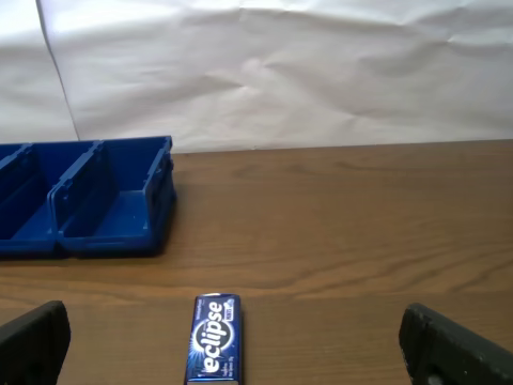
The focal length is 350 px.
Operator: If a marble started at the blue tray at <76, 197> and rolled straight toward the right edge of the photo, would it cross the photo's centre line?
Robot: yes
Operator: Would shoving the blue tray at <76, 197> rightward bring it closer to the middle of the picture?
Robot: yes
